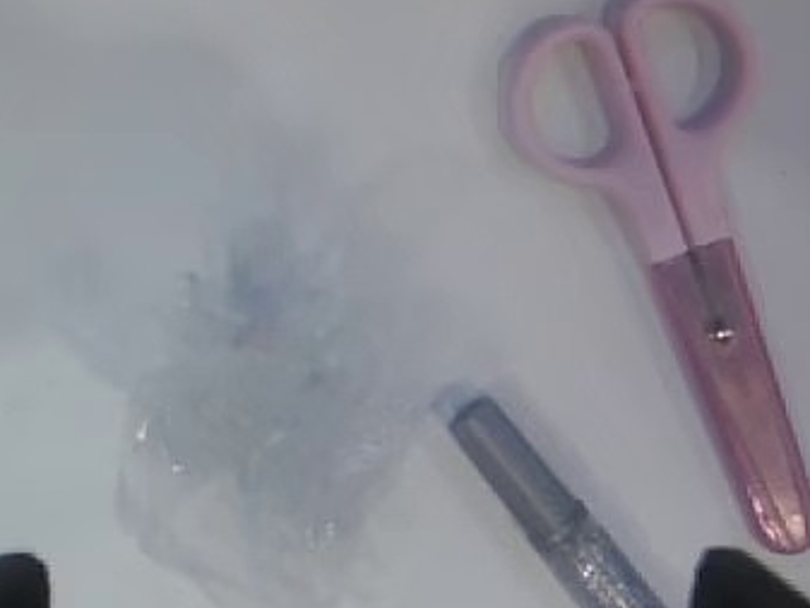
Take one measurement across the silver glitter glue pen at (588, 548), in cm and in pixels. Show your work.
Actual span ≈ 1.4 cm
Endpoints: (556, 574), (607, 534)
Span in the image = sqrt((607 - 556)^2 + (574 - 534)^2) = 65 px
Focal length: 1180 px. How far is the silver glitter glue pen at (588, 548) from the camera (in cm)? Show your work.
Depth = focal length * actual span / span in the image = 1180 * 1.4 / 65 = 25.4 cm
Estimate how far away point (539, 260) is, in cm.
25.4
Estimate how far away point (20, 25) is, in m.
0.25
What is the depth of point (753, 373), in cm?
25.2
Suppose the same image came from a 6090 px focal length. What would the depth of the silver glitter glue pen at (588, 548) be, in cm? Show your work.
Depth = focal length * actual span / span in the image = 6090 * 1.4 / 65 = 131.2 cm
